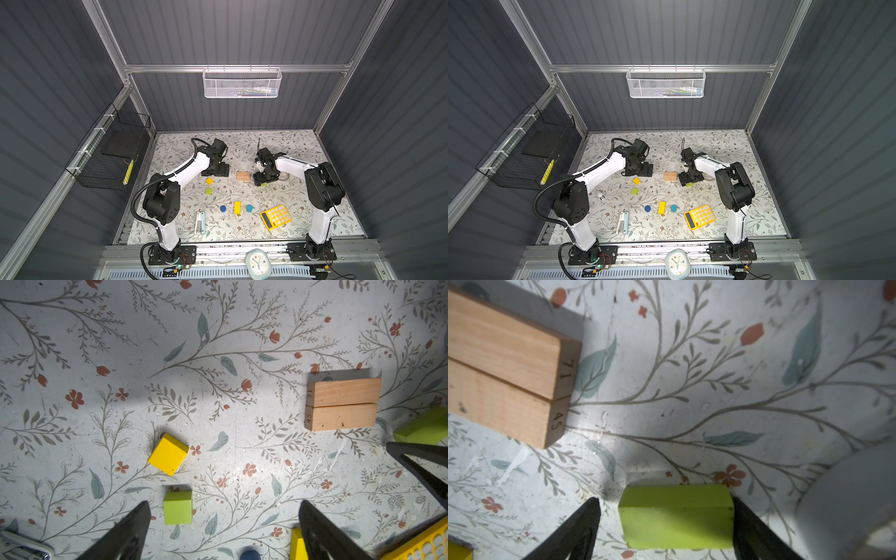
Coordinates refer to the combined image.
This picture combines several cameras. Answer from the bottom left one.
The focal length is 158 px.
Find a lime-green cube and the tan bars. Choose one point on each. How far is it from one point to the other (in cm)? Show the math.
Lime-green cube: at (177, 507), depth ≈ 17.6 cm
Tan bars: at (342, 404), depth ≈ 16.9 cm
Offset across the image ≈ 20.9 cm
Depth offset = 17.6 − 16.9 = 0.7 cm
Distance = √(offset across the image² + depth offset²) = √(20.9² + 0.7²) = 20.9 cm
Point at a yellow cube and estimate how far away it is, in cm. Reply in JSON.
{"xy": [168, 454], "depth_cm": 16.3}
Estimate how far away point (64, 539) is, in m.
0.187
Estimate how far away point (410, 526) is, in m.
0.232
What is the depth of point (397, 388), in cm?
18.7
